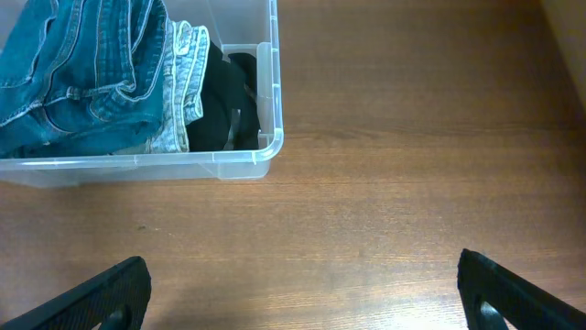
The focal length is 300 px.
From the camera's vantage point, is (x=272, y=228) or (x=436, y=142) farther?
(x=436, y=142)

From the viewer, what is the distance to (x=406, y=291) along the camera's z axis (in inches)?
15.72

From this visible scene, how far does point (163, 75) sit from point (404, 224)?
0.377 meters

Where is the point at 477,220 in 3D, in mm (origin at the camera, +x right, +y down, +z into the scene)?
(278, 84, 437)

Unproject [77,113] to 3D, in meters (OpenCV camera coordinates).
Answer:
(-0.210, -0.050, 0.290)

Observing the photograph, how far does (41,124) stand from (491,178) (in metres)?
0.591

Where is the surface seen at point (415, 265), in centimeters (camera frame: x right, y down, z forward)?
(17.4, 14.1, 41.2)

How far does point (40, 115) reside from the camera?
0.292m

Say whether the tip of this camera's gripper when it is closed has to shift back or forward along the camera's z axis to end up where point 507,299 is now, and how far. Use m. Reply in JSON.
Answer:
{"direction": "back", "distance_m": 0.025}

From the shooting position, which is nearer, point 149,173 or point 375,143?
point 149,173

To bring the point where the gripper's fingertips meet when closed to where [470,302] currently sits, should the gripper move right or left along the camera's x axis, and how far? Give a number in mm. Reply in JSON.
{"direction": "right", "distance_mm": 51}

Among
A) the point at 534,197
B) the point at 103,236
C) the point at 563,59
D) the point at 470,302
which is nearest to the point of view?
the point at 470,302

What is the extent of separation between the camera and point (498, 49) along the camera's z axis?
1.803 feet

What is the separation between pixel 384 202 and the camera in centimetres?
44.0

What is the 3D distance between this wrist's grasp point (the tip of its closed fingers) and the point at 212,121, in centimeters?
30.3

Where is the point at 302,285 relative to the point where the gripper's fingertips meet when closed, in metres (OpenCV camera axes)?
(0.017, 0.128, 0.302)

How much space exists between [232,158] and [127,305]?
0.234 m

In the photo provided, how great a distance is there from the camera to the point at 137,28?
1.084ft

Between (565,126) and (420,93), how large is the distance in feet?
0.819

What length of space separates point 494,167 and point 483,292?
47.7 centimetres

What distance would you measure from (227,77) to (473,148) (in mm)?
399

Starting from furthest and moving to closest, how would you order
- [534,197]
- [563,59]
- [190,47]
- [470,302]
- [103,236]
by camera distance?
[563,59] > [534,197] > [103,236] > [190,47] > [470,302]

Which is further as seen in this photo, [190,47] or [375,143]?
[375,143]

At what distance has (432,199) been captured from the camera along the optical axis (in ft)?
1.460

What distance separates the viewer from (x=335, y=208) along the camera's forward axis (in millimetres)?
434

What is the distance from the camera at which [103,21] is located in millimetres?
329

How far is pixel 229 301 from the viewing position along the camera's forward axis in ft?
1.267
